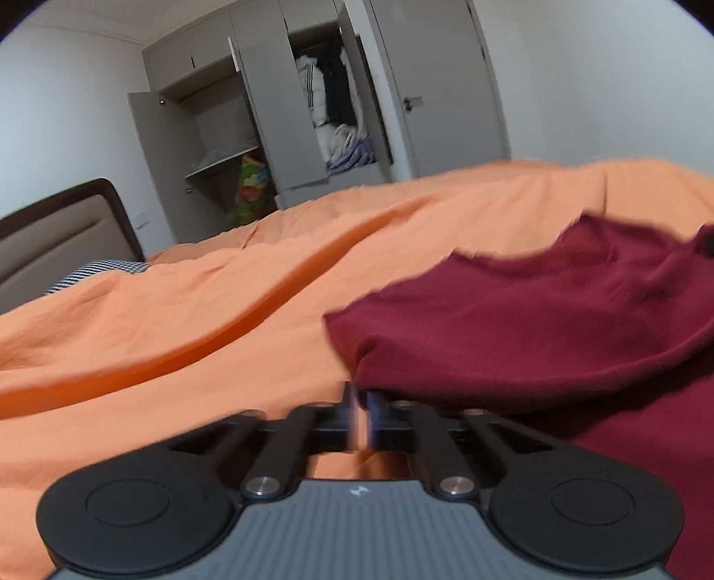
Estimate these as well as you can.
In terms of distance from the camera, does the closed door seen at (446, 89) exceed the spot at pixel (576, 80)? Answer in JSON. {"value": true}
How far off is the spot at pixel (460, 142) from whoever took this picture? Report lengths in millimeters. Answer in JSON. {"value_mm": 2289}
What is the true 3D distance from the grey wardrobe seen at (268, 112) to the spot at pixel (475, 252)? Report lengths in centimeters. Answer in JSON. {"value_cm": 239}
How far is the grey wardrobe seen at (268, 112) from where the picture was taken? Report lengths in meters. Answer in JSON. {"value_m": 2.08}
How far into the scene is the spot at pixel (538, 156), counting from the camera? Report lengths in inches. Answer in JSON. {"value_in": 91}
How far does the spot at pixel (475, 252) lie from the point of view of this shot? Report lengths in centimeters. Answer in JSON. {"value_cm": 33}
